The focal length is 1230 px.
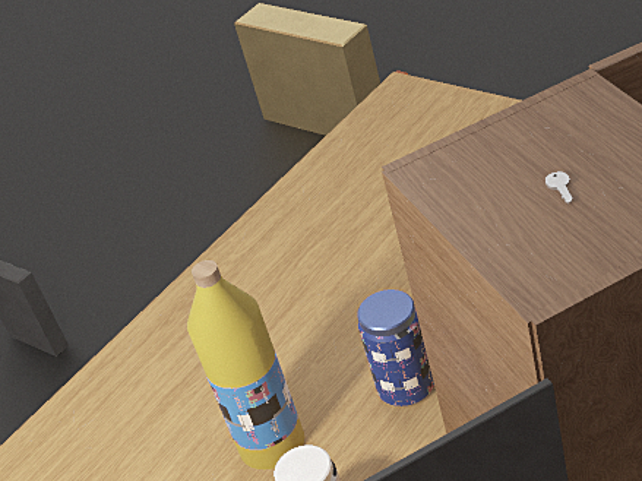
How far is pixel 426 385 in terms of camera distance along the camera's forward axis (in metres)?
1.61

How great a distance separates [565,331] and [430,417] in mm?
629

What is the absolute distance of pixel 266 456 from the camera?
5.190 ft

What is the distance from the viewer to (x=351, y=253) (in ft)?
6.18

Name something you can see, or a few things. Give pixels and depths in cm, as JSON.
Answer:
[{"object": "jar", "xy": [395, 347], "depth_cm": 154.7}, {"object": "bottle", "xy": [243, 369], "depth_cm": 148.3}]

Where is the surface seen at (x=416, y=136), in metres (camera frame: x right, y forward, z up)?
(0.161, 2.080, 0.177)

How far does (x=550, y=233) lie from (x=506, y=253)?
4.4cm

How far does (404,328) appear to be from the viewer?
1539 mm

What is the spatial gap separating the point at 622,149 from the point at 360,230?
83.8 cm

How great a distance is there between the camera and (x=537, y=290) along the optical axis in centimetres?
100.2

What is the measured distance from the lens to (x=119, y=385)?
5.849ft

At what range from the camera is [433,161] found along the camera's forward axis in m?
1.17

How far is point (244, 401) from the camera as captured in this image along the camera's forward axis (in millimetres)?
1516

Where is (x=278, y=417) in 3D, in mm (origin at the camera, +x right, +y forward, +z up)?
(-52, 1552, -221)
